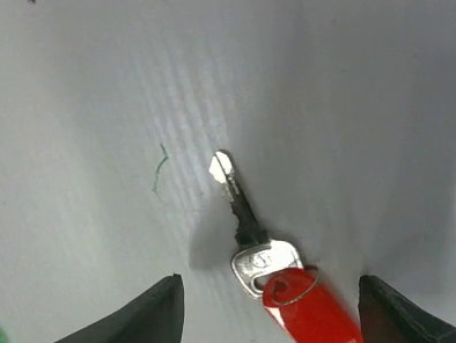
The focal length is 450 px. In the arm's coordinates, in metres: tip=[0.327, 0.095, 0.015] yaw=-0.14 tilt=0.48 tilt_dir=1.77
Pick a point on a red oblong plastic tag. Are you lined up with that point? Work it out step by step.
Red oblong plastic tag: at (294, 290)
Going straight down, the gripper lands at: (272, 278)
Offset right in the image ≈ 0.007 m
Offset up in the image ≈ -0.003 m
Image right, in the arm's axes = (cos(yaw), sin(yaw)) = (cos(-0.14), sin(-0.14)) = (0.990, -0.140)
Image up, in the arm's axes = (-sin(yaw), cos(yaw)) = (0.140, 0.990)
Move = offset right × image right + offset up × image up = 0.007 × (0.990, -0.140) + (-0.003) × (0.140, 0.990) = (0.007, -0.004) m
Goal = tip + move = (0.327, 0.095) + (0.007, -0.004) = (0.334, 0.091) m
Length of the move = √(0.007² + (-0.004)²) = 0.008 m
Lined up (within 0.02 m)? 0.008 < 0.02, so yes
